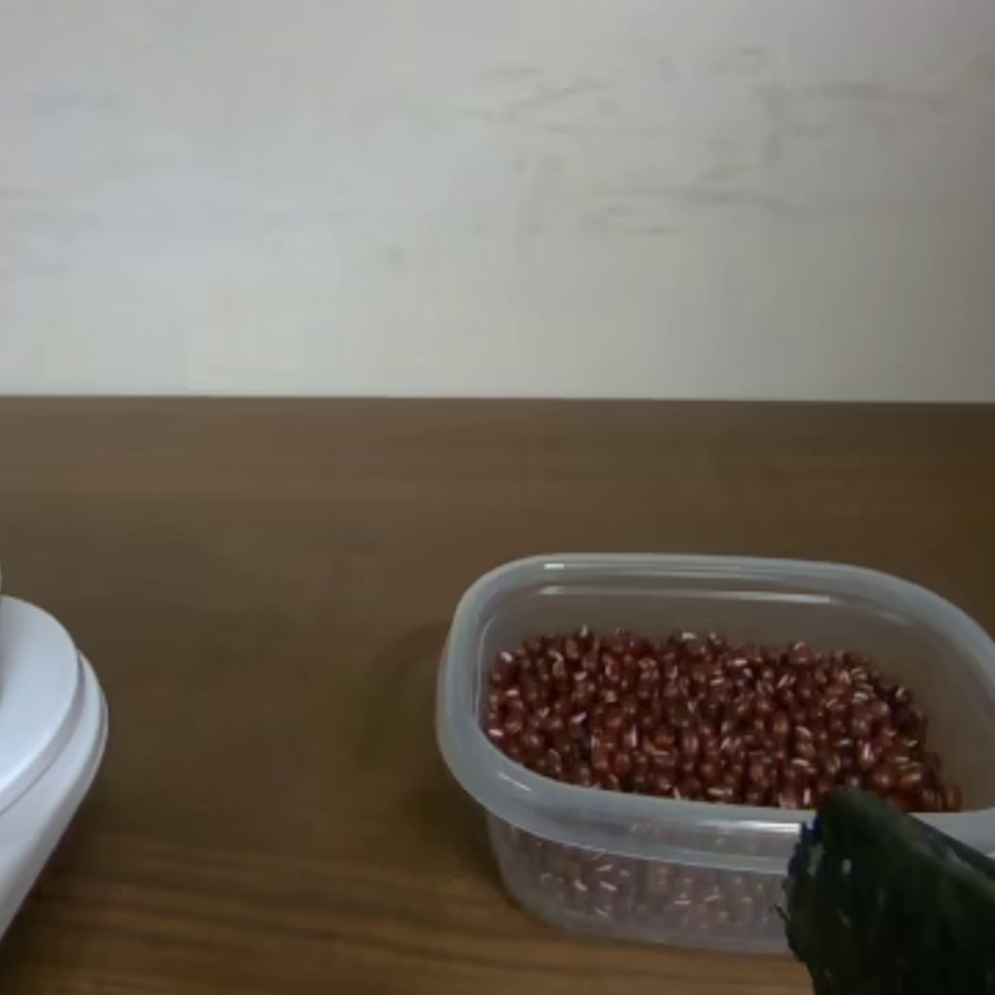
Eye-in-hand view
Q1. If the image were cropped to keep only x >= width / 2, would the part of the scale at 9,791 be cut out?
A1. Yes

Q2. As a diptych made by cutting this image in two, which panel shows the part of the scale at 9,791, left or right?
A2. Left

